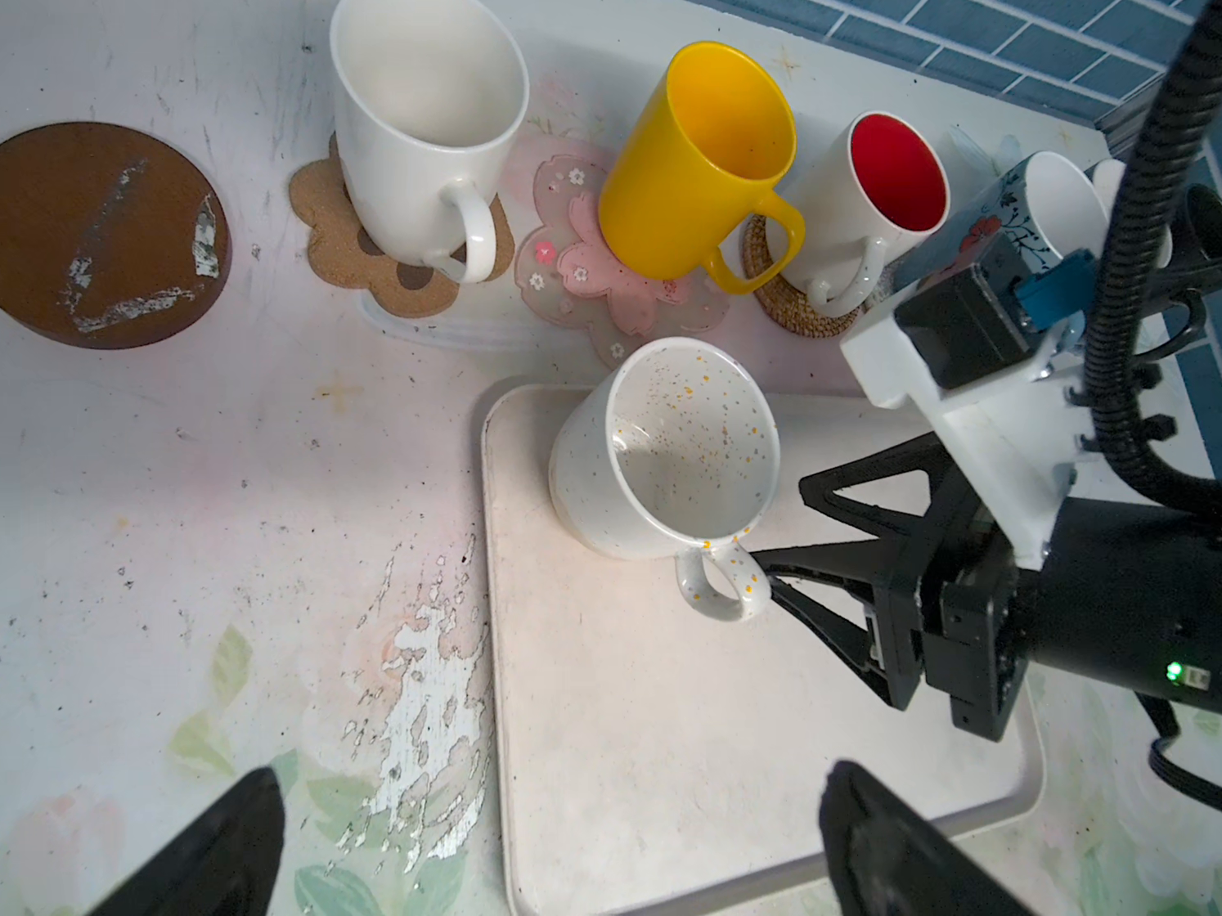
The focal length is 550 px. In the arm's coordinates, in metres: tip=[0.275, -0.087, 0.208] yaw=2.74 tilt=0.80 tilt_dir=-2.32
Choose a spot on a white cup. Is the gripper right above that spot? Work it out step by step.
White cup: pixel (422, 103)
Where the gripper would land: (421, 669)
Offset right in the image ~ -0.023 m
Offset up in the image ~ 0.262 m
Image right, in the arm's axes = (cos(yaw), sin(yaw)) = (cos(2.74), sin(2.74)) = (-0.920, 0.391)
Image up, in the arm's axes = (-sin(yaw), cos(yaw)) = (-0.391, -0.920)
Move = offset right * image right + offset up * image up = -0.023 * (-0.920, 0.391) + 0.262 * (-0.391, -0.920) = (-0.081, -0.250) m
New position = tip + move = (0.275, -0.087) + (-0.081, -0.250) = (0.194, -0.337) m
Length of the move = sqrt((-0.081)**2 + (-0.250)**2) = 0.263 m
Lined up (within 0.02 m)? 0.263 >= 0.02, so no
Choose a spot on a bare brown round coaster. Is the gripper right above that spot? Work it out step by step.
Bare brown round coaster: pixel (91, 237)
Where the gripper would land: (421, 669)
Offset right in the image ~ -0.167 m
Offset up in the image ~ 0.186 m
Image right, in the arm's axes = (cos(yaw), sin(yaw)) = (cos(2.74), sin(2.74)) = (-0.920, 0.391)
Image up, in the arm's axes = (-sin(yaw), cos(yaw)) = (-0.391, -0.920)
Move = offset right * image right + offset up * image up = -0.167 * (-0.920, 0.391) + 0.186 * (-0.391, -0.920) = (0.081, -0.236) m
New position = tip + move = (0.275, -0.087) + (0.081, -0.236) = (0.356, -0.323) m
Length of the move = sqrt(0.081**2 + (-0.236)**2) = 0.250 m
Lined up (within 0.02 m)? 0.250 >= 0.02, so no
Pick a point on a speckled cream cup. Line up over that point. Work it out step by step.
Speckled cream cup: pixel (663, 451)
Where the gripper would land: (421, 669)
Offset right in the image ~ 0.135 m
Offset up in the image ~ 0.113 m
Image right, in the arm's axes = (cos(yaw), sin(yaw)) = (cos(2.74), sin(2.74)) = (-0.920, 0.391)
Image up, in the arm's axes = (-sin(yaw), cos(yaw)) = (-0.391, -0.920)
Move = offset right * image right + offset up * image up = 0.135 * (-0.920, 0.391) + 0.113 * (-0.391, -0.920) = (-0.168, -0.051) m
New position = tip + move = (0.275, -0.087) + (-0.168, -0.051) = (0.107, -0.138) m
Length of the move = sqrt((-0.168)**2 + (-0.051)**2) = 0.176 m
Lined up before moving (within 0.02 m)? 0.176 >= 0.02, so no
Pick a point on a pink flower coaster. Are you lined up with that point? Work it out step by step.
Pink flower coaster: pixel (599, 291)
Where the gripper would land: (421, 669)
Offset right in the image ~ 0.099 m
Offset up in the image ~ 0.214 m
Image right, in the arm's axes = (cos(yaw), sin(yaw)) = (cos(2.74), sin(2.74)) = (-0.920, 0.391)
Image up, in the arm's axes = (-sin(yaw), cos(yaw)) = (-0.391, -0.920)
Move = offset right * image right + offset up * image up = 0.099 * (-0.920, 0.391) + 0.214 * (-0.391, -0.920) = (-0.175, -0.158) m
New position = tip + move = (0.275, -0.087) + (-0.175, -0.158) = (0.100, -0.245) m
Length of the move = sqrt((-0.175)**2 + (-0.158)**2) = 0.236 m
Lined up (within 0.02 m)? 0.236 >= 0.02, so no
